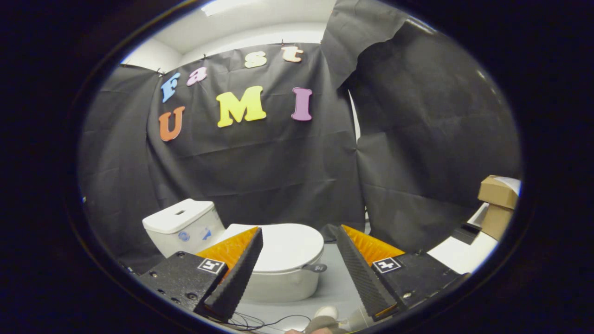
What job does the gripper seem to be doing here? It seems to be approaching the toilet, perhaps to work its lid, though the exact task isn't clear.
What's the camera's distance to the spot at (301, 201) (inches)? about 45.7 inches
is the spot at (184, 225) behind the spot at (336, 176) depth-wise nope
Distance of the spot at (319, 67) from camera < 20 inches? nope
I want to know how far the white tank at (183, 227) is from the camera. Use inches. about 14.5 inches
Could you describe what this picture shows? A fisheye view shows a two-jawed gripper in front of a white toilet, with black sheeting behind it carrying colourful letters that spell "Fast UMI" and some cardboard boxes off to the right.
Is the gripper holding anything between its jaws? No, the jaws are open and empty.
